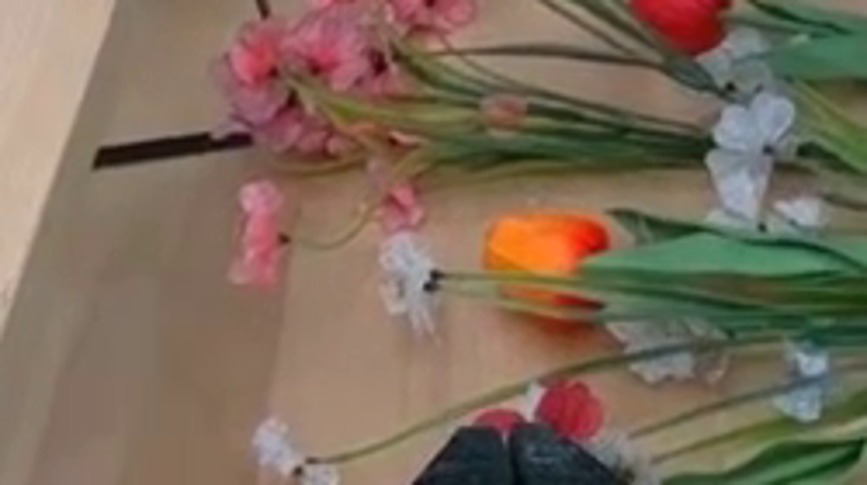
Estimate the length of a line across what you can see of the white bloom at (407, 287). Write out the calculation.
Real span ≈ 2.9 cm
Edges: (407, 233), (407, 320)
Span in pixels = 320 - 233 = 87 px
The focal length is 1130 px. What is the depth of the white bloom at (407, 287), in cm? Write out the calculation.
Distance from the camera = focal length × real span / span in pixels = 1130 × 2.9 / 87 = 37.7 cm
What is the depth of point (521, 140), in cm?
41.4
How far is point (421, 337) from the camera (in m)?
0.38
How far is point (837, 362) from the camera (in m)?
0.33
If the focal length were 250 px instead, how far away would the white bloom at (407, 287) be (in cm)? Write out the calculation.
Distance from the camera = focal length × real span / span in pixels = 250 × 2.9 / 87 = 8.3 cm
